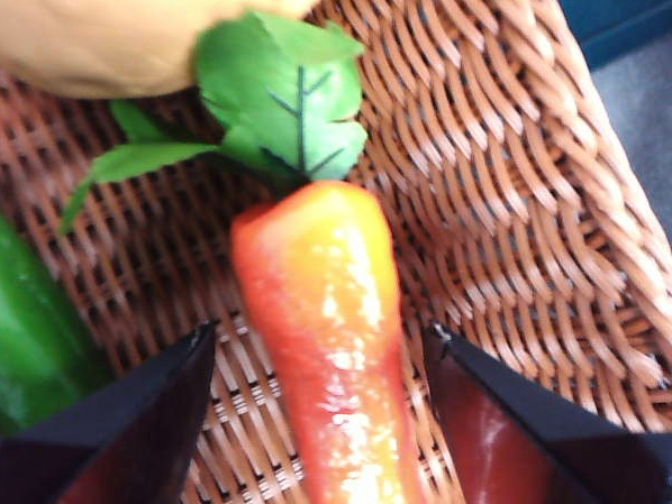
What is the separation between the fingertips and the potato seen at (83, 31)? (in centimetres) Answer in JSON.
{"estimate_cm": 9.0}
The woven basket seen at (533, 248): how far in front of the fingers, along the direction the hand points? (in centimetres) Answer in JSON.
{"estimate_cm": 1.2}
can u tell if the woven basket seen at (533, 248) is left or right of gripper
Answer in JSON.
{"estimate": "right"}
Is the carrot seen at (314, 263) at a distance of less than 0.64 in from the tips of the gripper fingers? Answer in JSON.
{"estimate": false}
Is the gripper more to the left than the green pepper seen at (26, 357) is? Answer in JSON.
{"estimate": false}
